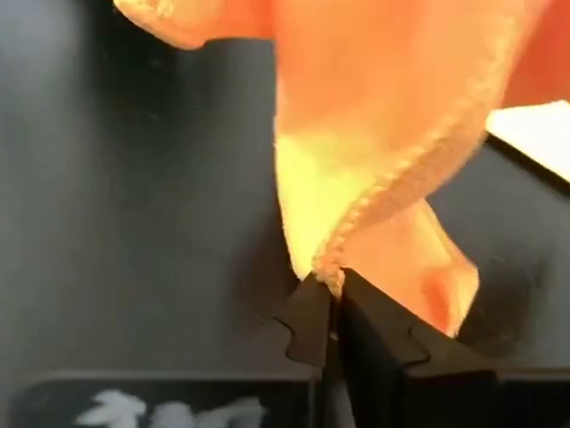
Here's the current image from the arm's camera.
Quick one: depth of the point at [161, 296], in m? The camera is 0.142 m from the point at [161, 296].
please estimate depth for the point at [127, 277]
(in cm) About 14.7 cm from the camera.
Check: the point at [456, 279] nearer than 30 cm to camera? yes
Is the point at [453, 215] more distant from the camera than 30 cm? no
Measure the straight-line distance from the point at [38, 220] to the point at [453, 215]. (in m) roughly 0.178 m
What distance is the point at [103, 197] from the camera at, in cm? 17.4 cm or so.
